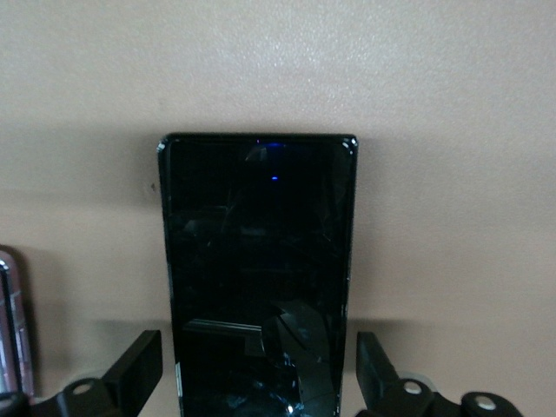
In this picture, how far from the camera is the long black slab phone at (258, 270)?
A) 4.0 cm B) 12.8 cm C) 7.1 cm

B

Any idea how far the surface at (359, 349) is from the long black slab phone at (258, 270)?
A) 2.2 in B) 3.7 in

A

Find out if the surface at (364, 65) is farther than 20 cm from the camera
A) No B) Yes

A

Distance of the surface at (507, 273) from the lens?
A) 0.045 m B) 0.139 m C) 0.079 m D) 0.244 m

B

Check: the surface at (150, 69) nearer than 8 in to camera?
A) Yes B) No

A

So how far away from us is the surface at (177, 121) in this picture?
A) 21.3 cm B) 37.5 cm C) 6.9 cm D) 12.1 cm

D

